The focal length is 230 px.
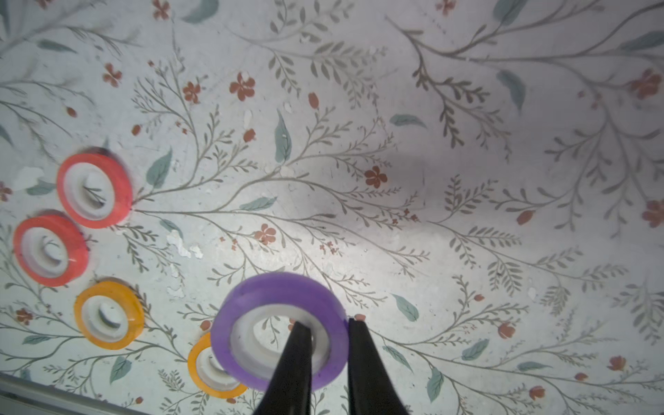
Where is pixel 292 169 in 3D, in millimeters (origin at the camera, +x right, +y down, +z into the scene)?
(-26, -22, 164)

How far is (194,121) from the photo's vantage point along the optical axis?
0.537 feet

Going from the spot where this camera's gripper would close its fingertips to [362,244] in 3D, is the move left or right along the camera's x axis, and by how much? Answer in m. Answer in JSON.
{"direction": "right", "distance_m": 0.024}

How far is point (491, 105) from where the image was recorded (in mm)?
146

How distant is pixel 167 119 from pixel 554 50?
0.254 m

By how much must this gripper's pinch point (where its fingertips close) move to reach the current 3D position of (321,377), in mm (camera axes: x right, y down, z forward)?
(-4, 17, 1)

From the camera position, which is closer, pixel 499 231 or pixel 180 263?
pixel 499 231

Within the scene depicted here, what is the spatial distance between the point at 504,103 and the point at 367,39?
94 mm

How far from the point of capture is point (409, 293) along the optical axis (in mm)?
173

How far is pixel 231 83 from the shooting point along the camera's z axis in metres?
0.157

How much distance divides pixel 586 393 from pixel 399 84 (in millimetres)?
257

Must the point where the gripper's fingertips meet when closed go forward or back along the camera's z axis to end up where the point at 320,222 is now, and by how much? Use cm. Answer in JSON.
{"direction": "forward", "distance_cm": 7.4}

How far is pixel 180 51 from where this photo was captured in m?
0.156

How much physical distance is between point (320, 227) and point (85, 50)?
20.1cm

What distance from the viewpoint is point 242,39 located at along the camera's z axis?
0.152 m

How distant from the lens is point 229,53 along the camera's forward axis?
0.154m

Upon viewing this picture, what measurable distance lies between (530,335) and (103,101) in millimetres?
351

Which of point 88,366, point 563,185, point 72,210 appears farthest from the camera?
point 88,366

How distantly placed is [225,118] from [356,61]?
9.5 cm

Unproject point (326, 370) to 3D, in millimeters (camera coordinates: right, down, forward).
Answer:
(-1, 64, 95)

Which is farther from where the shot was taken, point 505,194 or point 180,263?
point 180,263

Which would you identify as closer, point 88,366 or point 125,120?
point 125,120

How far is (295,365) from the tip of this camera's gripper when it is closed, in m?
0.028

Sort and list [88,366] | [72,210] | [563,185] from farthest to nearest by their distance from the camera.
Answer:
[88,366]
[72,210]
[563,185]

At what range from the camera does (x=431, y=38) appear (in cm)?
14.3

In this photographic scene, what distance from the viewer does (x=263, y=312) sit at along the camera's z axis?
0.302ft

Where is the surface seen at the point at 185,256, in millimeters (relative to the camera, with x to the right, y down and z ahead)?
(-114, 39, 184)
